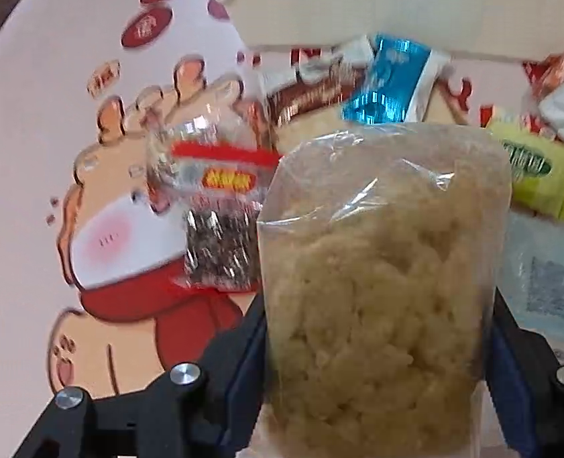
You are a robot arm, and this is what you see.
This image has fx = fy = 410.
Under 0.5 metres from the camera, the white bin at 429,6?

Yes.

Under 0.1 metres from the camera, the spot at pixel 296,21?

No.

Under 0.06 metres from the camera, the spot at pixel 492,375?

No.

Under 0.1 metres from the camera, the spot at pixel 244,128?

No.

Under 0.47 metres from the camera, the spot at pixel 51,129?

Yes.

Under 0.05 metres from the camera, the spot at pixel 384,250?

No.

